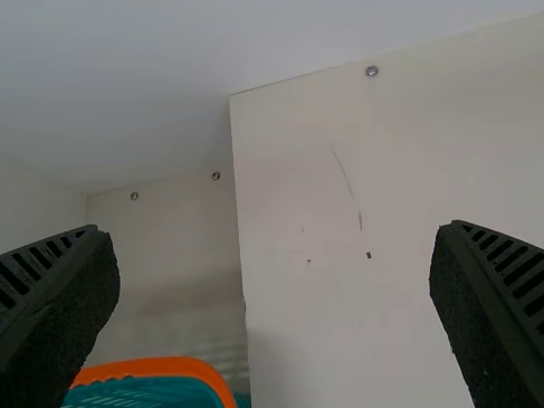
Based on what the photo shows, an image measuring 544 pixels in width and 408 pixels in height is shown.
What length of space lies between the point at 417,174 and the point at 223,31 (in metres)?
0.244

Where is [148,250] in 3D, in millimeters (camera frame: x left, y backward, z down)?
(187, -678, 71)

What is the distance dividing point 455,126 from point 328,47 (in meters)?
0.162

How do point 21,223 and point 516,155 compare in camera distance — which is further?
point 21,223

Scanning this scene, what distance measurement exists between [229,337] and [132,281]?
18.2cm

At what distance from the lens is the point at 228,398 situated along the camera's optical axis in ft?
1.148

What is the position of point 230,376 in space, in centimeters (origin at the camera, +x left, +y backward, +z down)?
(5.2, -56.8, 22.1)

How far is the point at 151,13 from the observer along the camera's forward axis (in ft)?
1.371

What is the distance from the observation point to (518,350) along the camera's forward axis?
72mm

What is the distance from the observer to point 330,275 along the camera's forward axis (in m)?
0.423

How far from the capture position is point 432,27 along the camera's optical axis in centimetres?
45.8

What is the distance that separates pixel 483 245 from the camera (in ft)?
0.332

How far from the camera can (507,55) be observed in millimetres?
448

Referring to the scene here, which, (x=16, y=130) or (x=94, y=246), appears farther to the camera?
(x=16, y=130)

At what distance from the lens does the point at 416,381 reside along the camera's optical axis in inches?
14.41

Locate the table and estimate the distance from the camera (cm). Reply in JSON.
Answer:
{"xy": [362, 328], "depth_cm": 39.6}

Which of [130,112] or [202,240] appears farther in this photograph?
[202,240]

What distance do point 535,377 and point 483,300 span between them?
2.0 cm
